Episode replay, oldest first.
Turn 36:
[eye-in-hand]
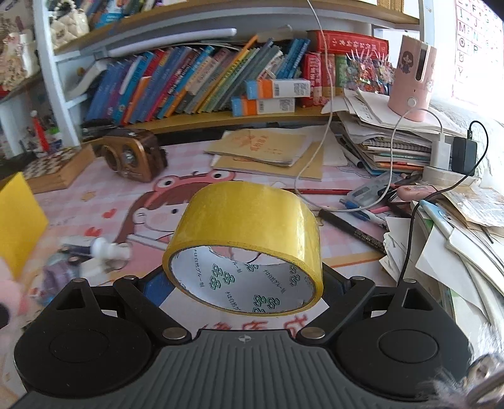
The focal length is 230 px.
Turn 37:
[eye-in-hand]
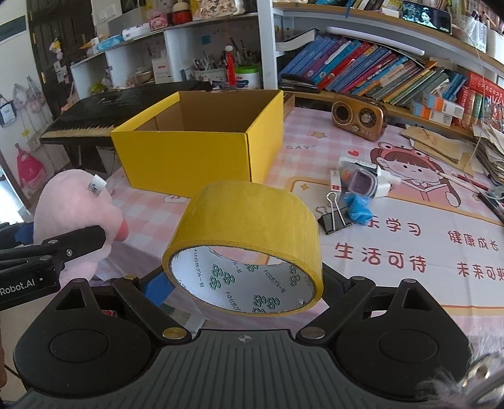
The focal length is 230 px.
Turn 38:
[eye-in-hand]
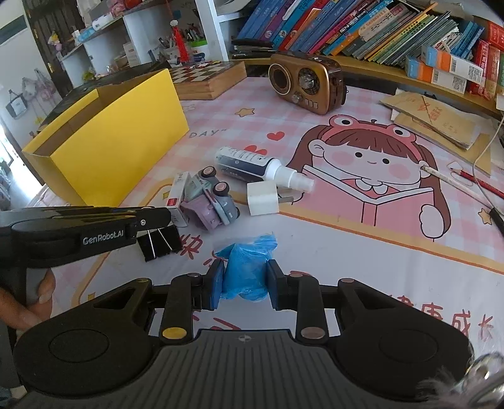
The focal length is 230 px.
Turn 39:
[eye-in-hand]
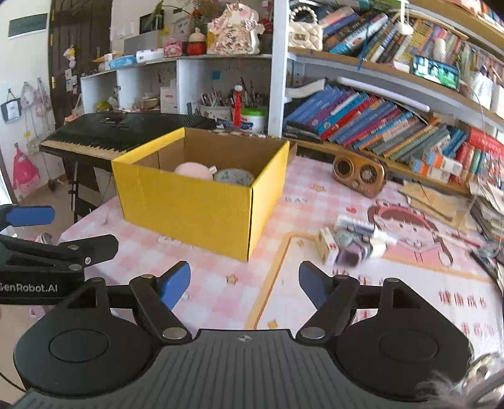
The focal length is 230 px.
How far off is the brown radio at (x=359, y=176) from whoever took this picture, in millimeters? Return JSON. {"estimate_mm": 503}
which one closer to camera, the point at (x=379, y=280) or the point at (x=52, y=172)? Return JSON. {"estimate": "point at (x=379, y=280)"}
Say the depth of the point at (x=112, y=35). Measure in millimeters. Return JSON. {"estimate_mm": 1037}
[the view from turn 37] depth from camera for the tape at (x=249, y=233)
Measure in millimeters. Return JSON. {"estimate_mm": 92}
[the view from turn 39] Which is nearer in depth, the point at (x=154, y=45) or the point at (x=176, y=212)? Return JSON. {"estimate": "point at (x=176, y=212)"}
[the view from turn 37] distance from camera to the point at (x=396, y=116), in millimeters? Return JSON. {"estimate_mm": 560}
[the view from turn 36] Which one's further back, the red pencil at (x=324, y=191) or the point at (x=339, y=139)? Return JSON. {"estimate": "point at (x=339, y=139)"}
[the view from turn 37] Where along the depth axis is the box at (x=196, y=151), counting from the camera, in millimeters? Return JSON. {"estimate_mm": 298}
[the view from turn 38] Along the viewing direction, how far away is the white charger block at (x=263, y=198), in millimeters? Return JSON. {"estimate_mm": 217}
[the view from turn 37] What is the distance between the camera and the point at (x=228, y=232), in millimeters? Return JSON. {"estimate_mm": 93}
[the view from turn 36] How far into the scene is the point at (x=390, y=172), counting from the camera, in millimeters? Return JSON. {"estimate_mm": 301}
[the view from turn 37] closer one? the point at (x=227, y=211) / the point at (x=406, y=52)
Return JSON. {"estimate": "point at (x=227, y=211)"}
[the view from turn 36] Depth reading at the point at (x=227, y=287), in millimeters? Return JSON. {"estimate_mm": 140}
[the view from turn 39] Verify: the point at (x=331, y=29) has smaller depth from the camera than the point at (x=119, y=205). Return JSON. {"estimate": false}
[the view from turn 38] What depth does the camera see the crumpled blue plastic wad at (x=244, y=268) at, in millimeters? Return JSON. {"estimate_mm": 136}
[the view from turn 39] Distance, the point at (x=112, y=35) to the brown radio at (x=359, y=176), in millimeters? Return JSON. {"estimate_mm": 1632}
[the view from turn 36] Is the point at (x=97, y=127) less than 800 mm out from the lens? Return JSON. {"estimate": true}
